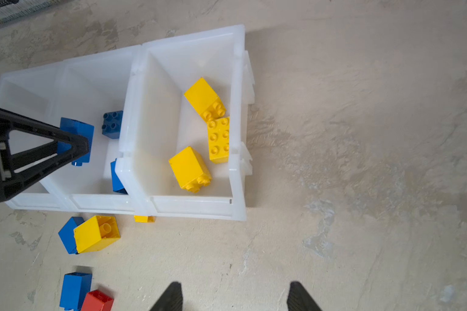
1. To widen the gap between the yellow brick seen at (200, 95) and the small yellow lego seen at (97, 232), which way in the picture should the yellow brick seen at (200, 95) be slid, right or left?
Right.
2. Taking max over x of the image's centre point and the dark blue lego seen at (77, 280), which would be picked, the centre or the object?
The centre.
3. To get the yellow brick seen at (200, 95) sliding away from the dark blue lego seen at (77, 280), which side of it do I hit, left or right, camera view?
Left.
